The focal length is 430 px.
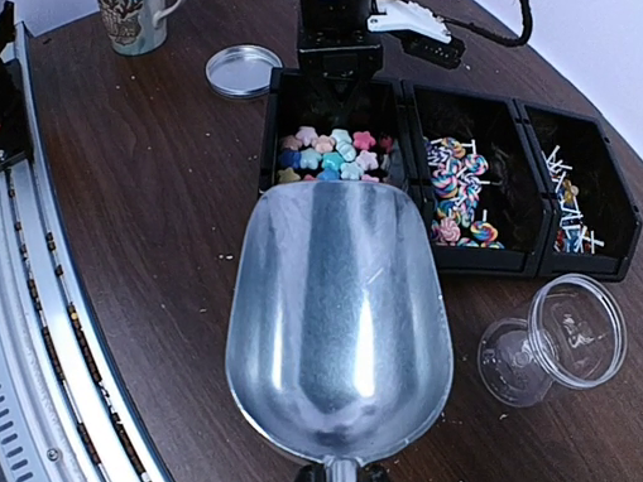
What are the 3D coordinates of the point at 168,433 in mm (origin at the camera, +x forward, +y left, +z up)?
(283, 115, -142)

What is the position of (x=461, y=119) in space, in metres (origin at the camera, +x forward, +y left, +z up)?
(0.411, -0.142, 0.125)

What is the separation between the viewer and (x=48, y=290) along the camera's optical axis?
0.32m

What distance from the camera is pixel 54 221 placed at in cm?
35.4

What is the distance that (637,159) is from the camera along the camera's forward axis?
505 mm

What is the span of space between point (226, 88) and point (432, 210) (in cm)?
27.0

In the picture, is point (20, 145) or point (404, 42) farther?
point (20, 145)

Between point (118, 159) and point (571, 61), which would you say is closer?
point (118, 159)

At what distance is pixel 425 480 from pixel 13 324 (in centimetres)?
36.4

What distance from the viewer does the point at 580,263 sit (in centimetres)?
35.8

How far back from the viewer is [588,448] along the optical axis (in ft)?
1.00

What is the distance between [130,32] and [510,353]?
0.54 meters

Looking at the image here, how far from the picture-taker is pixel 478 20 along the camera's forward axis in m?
0.61

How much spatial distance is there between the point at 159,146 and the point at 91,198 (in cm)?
8.7

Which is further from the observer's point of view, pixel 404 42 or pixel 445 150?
pixel 445 150

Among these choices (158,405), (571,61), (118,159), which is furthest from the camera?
(571,61)

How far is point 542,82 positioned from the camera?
0.55 metres

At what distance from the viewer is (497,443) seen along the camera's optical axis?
11.95 inches

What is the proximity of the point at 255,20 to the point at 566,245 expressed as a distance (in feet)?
1.56

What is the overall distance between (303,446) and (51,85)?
1.782ft

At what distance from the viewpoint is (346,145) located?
0.40 meters

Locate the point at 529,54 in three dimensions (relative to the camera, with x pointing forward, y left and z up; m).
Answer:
(0.586, -0.330, 0.301)

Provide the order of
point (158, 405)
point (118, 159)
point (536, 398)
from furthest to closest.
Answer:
point (118, 159) > point (536, 398) > point (158, 405)
